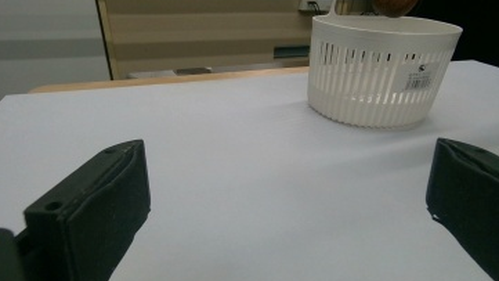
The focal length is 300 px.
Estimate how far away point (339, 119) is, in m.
0.332
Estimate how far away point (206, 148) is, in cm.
27.9
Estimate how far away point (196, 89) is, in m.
0.412
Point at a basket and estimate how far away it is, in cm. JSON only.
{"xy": [382, 56], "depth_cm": 28.3}
